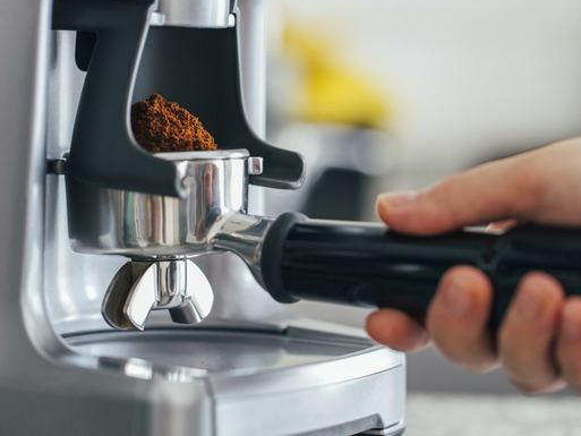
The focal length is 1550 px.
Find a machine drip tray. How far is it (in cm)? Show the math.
Pixel: (213, 350)
Edge pixels: (75, 350), (374, 348)
Size in pixels = sqrt((374 - 75)^2 + (350 - 348)^2) = 299 px
Physical size ≈ 11.5 cm
Distance = focal length * physical size / size in pixels = 1550 * 11.5 / 299 = 59.6 cm
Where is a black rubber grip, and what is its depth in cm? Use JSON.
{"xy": [432, 257], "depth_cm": 49.8}
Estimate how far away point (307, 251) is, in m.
0.516
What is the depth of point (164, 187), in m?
0.516
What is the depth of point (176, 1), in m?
0.553
